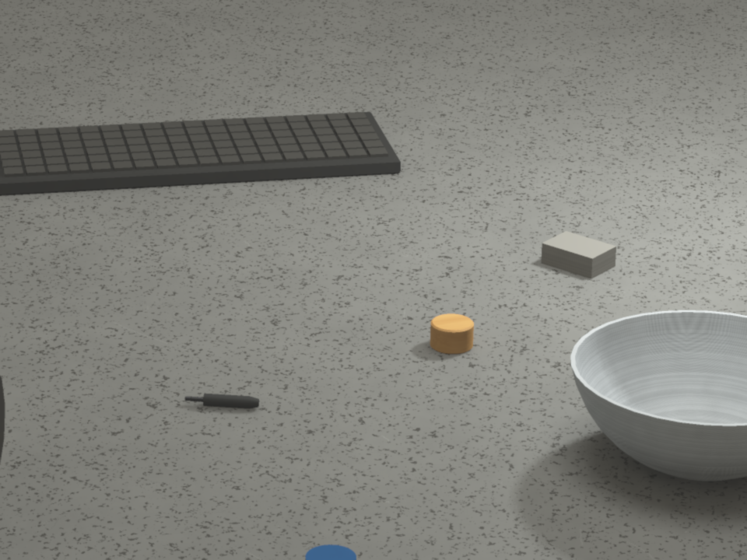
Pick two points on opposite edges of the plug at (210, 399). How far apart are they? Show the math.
Real size ≈ 5.4 cm
Opposite edges: (185, 398), (258, 403)
Apparent size = sqrt((258 - 185)^2 + (403 - 398)^2) = 73 px
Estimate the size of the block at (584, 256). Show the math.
Real size ≈ 6.2 cm
Opposite edges: (542, 244), (615, 265)
Apparent size = sqrt((615 - 542)^2 + (265 - 244)^2) = 76 px
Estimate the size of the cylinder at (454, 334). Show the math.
Real size ≈ 3.3 cm
Opposite edges: (430, 334), (473, 334)
Apparent size = 473 - 430 = 43 px
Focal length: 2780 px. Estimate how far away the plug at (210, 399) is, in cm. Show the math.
Distance = focal length * real size / apparent size = 2780 * 5.4 / 73 = 205.6 cm
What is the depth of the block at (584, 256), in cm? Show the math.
Distance = focal length * real size / apparent size = 2780 * 6.2 / 76 = 226.8 cm
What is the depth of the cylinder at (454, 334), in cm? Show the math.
Distance = focal length * real size / apparent size = 2780 * 3.3 / 43 = 213.3 cm
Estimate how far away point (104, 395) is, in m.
2.04
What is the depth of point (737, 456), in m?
1.88
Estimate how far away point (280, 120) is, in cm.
254.0
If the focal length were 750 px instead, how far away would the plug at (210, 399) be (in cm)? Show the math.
Distance = focal length * real size / apparent size = 750 * 5.4 / 73 = 55.5 cm
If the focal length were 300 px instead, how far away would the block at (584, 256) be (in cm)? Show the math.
Distance = focal length * real size / apparent size = 300 * 6.2 / 76 = 24.5 cm
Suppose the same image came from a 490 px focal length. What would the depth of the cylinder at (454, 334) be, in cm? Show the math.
Distance = focal length * real size / apparent size = 490 * 3.3 / 43 = 37.6 cm
